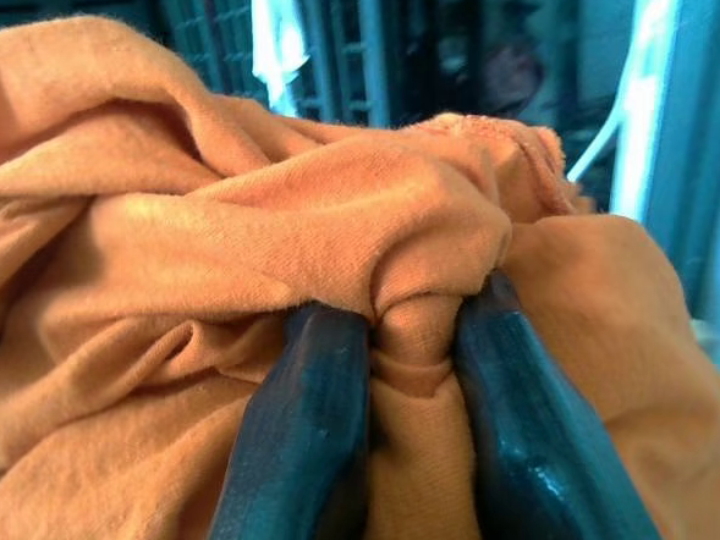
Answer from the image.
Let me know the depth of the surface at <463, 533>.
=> 6.6 centimetres, roughly.
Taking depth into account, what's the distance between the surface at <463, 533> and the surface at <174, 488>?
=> Around 4.1 centimetres.
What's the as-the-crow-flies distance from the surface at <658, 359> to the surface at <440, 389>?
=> Looks like 4.7 centimetres.
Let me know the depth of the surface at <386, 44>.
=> It's 105.8 centimetres away.
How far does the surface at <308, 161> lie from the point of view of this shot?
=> 7.5 centimetres.
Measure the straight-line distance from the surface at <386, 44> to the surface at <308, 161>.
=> It's about 109.0 centimetres.
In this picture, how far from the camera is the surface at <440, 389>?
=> Roughly 7.1 centimetres.
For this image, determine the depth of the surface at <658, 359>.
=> 9.0 centimetres.
